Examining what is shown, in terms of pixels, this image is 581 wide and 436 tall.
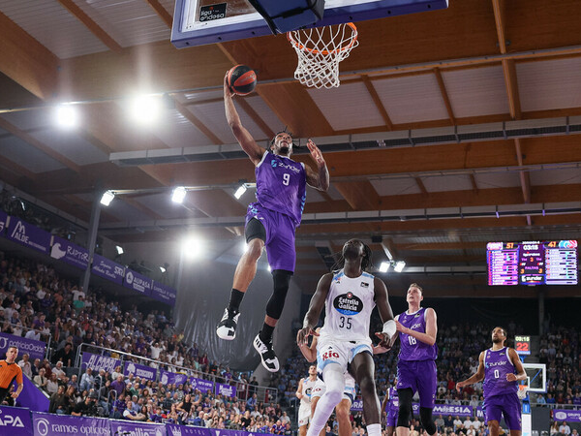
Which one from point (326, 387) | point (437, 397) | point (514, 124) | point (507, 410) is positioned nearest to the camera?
point (326, 387)

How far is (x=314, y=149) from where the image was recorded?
711cm

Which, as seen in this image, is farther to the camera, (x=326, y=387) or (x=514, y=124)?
(x=514, y=124)

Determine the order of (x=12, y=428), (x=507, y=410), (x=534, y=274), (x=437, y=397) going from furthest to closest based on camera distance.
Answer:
1. (x=437, y=397)
2. (x=534, y=274)
3. (x=12, y=428)
4. (x=507, y=410)

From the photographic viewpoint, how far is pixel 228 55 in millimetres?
14914

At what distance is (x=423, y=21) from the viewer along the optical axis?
1399 centimetres

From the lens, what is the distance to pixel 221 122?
775 inches

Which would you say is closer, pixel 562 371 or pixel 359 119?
pixel 359 119

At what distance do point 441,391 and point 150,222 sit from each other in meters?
16.0

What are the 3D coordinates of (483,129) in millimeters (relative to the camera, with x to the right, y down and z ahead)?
(5231, -2400, 17192)

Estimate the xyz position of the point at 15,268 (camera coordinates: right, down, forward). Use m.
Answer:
(-9.97, 1.84, 23.89)

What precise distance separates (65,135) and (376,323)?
22.8 m

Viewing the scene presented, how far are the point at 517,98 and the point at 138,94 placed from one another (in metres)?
9.91

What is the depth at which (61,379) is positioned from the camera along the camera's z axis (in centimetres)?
1674

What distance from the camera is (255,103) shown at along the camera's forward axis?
18498 mm

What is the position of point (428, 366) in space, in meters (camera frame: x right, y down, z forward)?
(1.99, 2.15, 9.20)

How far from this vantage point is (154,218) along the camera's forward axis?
98.2ft

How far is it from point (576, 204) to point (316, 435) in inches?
733

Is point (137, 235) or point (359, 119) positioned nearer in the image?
point (359, 119)

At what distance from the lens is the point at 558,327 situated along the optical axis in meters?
35.8

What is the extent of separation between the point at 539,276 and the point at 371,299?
57.3 ft

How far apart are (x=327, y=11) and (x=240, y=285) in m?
2.89

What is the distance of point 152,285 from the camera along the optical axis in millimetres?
29863
